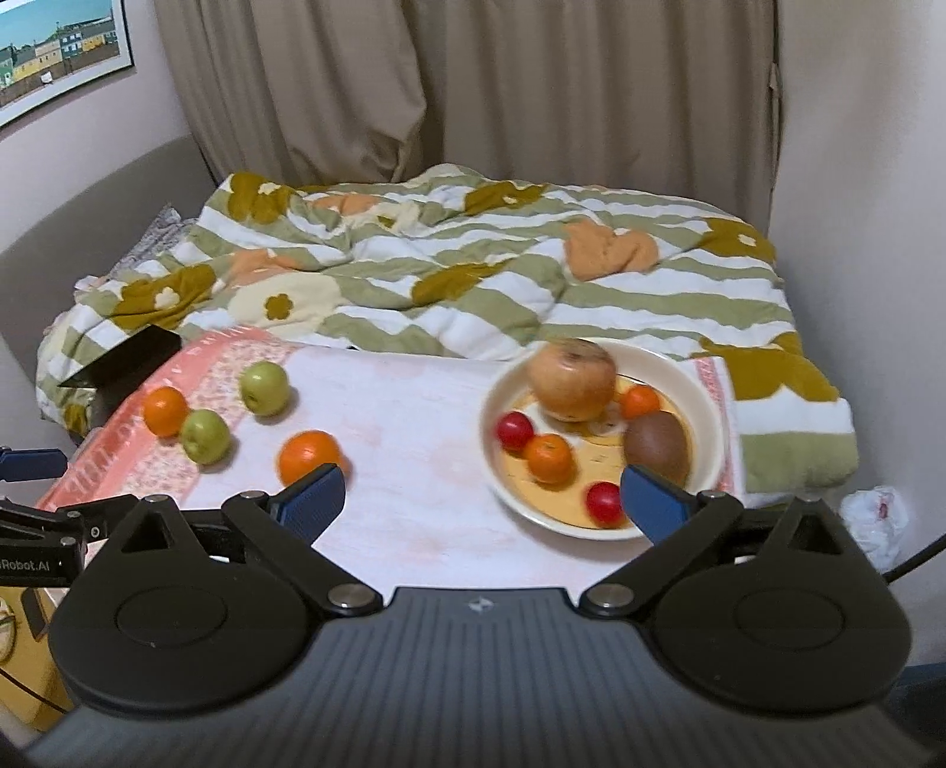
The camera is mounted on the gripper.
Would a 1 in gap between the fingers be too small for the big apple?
Yes
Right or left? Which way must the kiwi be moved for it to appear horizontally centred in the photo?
Left
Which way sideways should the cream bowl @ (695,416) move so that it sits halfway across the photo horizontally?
Left
